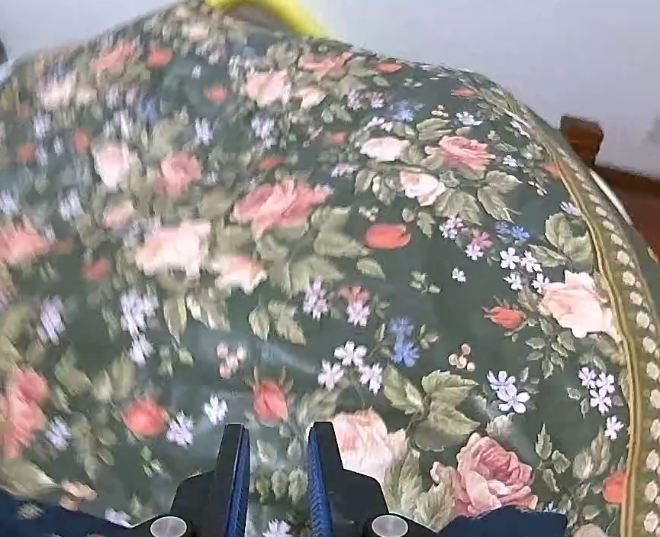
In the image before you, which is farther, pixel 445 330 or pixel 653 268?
pixel 653 268

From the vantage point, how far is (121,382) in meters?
0.216

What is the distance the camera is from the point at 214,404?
211mm

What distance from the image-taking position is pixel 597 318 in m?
0.266

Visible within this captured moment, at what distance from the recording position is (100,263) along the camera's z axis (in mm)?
286

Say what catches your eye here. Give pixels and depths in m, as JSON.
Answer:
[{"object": "floral bedspread", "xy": [275, 257], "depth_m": 0.274}]

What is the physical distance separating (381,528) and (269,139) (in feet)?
1.345

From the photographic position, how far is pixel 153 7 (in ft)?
3.710

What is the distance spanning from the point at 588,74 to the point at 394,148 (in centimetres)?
114.5

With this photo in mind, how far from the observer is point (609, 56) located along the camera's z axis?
108.9cm

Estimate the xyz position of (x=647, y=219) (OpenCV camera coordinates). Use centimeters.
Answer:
(105.0, -18.5, 128.4)

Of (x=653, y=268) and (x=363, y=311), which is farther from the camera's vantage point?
(x=653, y=268)

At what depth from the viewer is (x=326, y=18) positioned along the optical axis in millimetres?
1154

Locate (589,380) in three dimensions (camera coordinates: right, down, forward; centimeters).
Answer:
(15.3, 6.0, 23.7)

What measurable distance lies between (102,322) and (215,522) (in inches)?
7.49

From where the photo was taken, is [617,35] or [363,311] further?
[617,35]

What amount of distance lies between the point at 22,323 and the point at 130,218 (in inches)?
5.91

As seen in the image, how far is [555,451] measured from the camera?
0.213m
